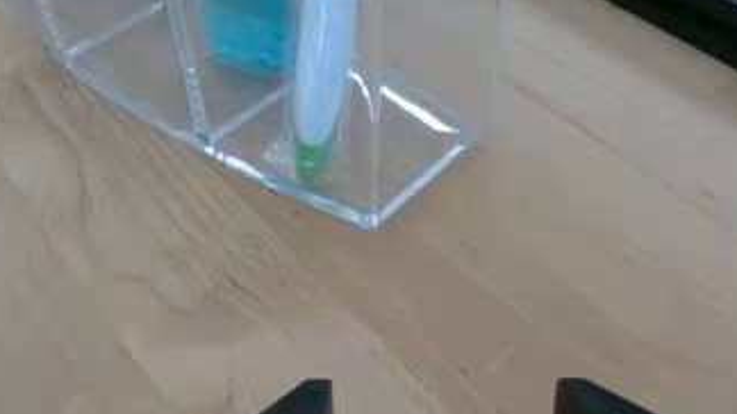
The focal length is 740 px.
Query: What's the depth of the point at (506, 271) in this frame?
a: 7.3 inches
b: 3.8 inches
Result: a
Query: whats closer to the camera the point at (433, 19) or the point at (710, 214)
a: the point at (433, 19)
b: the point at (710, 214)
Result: b
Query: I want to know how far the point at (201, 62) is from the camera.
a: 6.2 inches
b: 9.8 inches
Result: b
